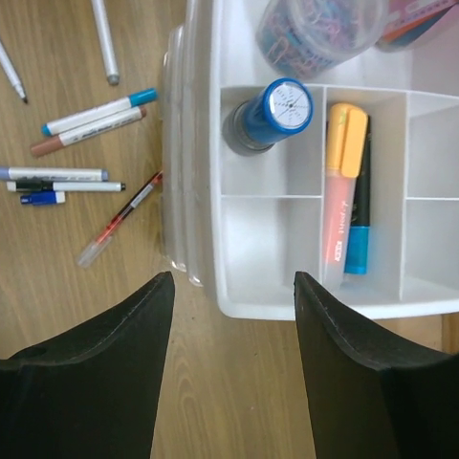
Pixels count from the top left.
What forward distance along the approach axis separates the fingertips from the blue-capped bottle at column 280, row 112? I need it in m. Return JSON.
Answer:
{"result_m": 0.080}
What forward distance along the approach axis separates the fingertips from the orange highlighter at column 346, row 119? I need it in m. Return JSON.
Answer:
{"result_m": 0.117}
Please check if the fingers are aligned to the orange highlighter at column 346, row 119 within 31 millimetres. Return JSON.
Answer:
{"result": false}
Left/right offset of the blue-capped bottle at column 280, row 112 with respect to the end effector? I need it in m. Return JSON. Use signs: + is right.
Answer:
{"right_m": 0.022}
